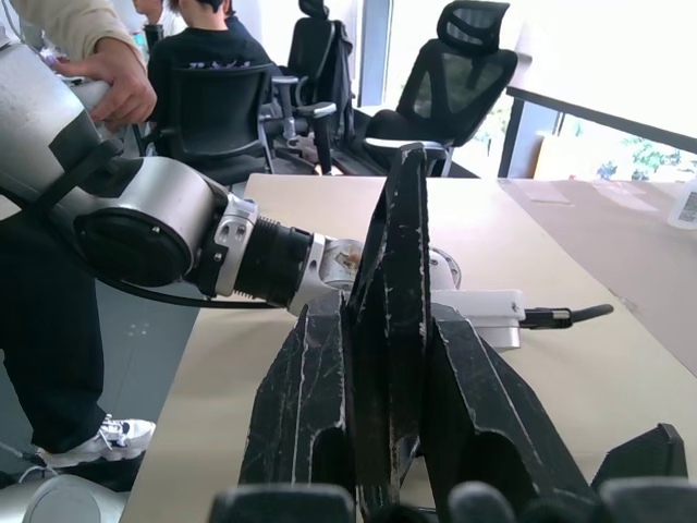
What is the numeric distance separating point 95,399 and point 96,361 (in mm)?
105

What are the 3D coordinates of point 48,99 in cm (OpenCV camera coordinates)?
(-15.0, -8.1, 20.9)

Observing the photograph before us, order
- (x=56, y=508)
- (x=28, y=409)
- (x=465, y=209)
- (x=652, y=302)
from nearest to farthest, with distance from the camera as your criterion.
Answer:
1. (x=56, y=508)
2. (x=652, y=302)
3. (x=465, y=209)
4. (x=28, y=409)

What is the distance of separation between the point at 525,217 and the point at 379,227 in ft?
1.817

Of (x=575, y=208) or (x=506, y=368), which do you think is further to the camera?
(x=575, y=208)

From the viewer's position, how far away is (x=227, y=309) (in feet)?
1.211

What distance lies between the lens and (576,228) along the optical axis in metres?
0.559

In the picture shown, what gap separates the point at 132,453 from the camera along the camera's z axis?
0.997 meters

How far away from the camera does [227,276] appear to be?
0.847 ft

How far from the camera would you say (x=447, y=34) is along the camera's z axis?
1.460 meters

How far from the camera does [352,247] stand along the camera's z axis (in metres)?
0.278

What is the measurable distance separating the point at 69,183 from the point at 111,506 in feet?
0.883

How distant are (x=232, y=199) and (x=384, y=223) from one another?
0.203m

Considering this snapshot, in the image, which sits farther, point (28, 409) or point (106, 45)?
point (28, 409)

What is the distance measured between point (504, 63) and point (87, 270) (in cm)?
143.2

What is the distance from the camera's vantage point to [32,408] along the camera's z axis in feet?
2.703

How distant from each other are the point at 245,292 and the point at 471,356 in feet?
0.728

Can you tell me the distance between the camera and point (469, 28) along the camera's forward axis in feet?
4.586

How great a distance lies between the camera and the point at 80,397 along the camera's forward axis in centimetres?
85.3

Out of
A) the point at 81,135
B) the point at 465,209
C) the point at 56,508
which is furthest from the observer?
the point at 465,209

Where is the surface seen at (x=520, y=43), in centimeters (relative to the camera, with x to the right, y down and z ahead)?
(55.1, -71.0, 136.5)

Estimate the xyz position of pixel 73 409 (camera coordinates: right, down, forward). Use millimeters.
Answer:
(-562, 298, 856)

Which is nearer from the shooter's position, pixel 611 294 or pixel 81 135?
pixel 81 135
